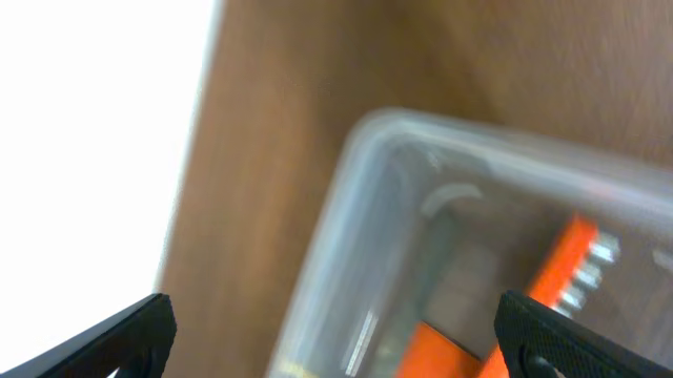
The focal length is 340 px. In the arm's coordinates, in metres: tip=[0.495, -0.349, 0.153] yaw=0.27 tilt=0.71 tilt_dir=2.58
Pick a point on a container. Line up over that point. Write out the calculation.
Container: pixel (424, 161)
Where the gripper would land: (451, 251)
Gap right in the picture ~ -0.017 m
Gap up in the picture ~ 0.061 m
Picture right, in the arm's axes = (cos(yaw), sin(yaw)) = (cos(0.27), sin(0.27)) = (0.964, 0.267)
Picture up, in the arm's axes = (-sin(yaw), cos(yaw)) = (-0.267, 0.964)
Move = gap right * picture right + gap up * picture up = -0.017 * (0.964, 0.267) + 0.061 * (-0.267, 0.964) = (-0.033, 0.054) m
Goal = tip + move = (0.495, -0.349) + (-0.033, 0.054) = (0.462, -0.295) m
Distance to move = sqrt((-0.033)**2 + 0.054**2) = 0.063 m
Lined up already (within 0.02 m)? 0.063 >= 0.02, so no
